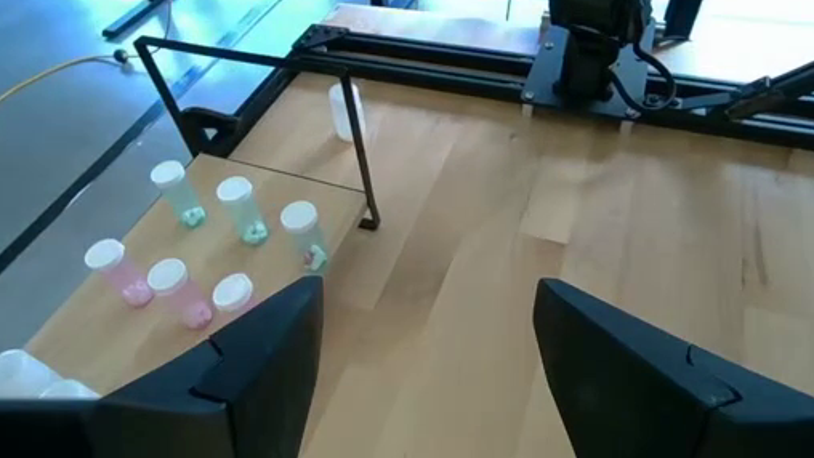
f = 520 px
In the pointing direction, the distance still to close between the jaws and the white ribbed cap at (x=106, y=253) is 0.252 m.
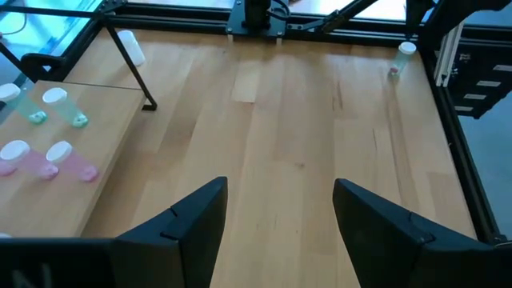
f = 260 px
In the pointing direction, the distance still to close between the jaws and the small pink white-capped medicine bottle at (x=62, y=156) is 0.171 m.
